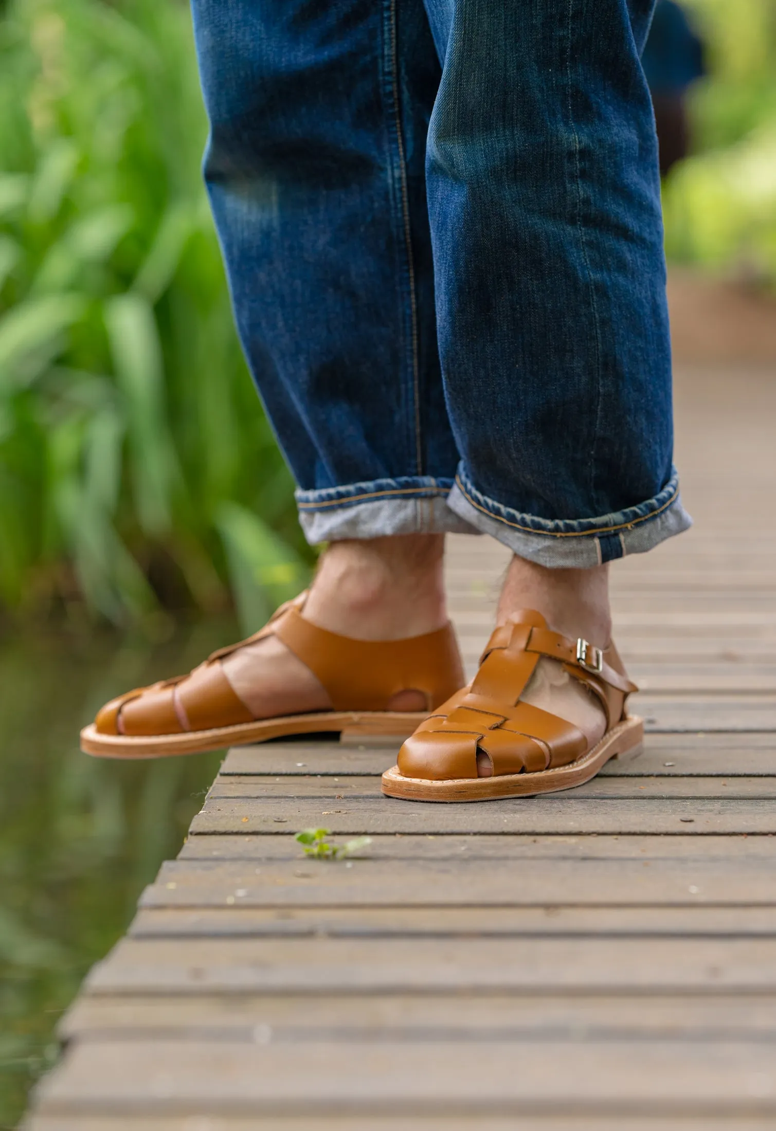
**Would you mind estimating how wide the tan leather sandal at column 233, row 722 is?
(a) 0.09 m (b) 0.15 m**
(a) 0.09 m

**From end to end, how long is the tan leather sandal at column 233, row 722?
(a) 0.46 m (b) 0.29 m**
(b) 0.29 m

